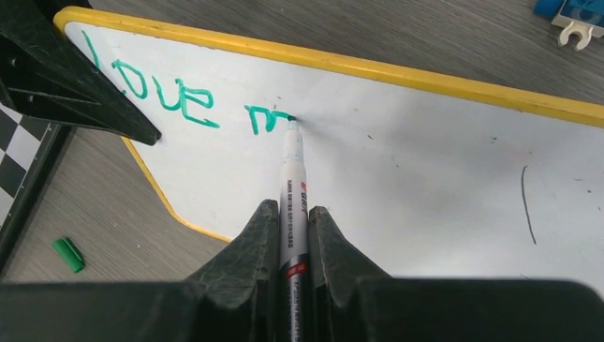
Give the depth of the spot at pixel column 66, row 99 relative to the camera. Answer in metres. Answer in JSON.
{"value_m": 0.229}
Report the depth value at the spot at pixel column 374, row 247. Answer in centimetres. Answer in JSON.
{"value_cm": 25.8}
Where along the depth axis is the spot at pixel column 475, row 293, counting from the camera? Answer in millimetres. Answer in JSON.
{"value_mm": 34}
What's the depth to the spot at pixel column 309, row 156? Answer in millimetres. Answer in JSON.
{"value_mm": 203}
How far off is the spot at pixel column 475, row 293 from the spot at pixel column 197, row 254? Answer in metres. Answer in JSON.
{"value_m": 0.373}
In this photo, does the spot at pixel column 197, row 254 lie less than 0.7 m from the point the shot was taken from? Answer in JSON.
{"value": true}
